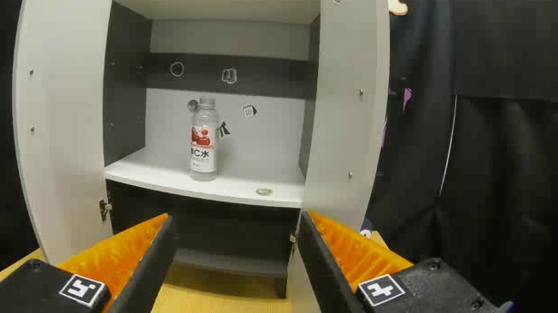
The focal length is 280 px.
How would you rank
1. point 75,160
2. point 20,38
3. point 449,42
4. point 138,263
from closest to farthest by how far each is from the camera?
point 138,263, point 20,38, point 75,160, point 449,42

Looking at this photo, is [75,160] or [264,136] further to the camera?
[264,136]

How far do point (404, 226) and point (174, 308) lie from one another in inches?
40.40

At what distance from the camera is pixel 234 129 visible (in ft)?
2.69

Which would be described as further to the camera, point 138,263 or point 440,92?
point 440,92

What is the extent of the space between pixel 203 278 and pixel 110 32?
0.77 meters

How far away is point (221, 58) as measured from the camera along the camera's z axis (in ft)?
2.49

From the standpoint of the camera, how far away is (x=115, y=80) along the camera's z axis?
1.896 ft

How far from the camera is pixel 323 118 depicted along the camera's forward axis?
45.2 cm

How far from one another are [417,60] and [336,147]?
860 millimetres

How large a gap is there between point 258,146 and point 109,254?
74.5cm

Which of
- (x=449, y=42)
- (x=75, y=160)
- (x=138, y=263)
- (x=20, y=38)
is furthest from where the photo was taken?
(x=449, y=42)

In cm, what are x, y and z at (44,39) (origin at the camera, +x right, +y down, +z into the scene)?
(-40.4, -22.3, 29.7)

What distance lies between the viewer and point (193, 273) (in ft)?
2.22

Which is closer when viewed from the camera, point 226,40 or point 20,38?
point 20,38

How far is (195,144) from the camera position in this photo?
2.048 feet

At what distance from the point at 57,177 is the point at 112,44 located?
0.38 m

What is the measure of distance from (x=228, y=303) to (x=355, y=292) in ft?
2.07

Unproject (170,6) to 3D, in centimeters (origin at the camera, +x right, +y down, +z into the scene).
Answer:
(-25.7, -41.9, 54.5)

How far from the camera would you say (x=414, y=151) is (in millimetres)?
1040

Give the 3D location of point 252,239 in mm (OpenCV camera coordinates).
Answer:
(-62, 251, 692)

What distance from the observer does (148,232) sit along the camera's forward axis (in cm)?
12.5

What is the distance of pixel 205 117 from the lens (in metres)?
0.62
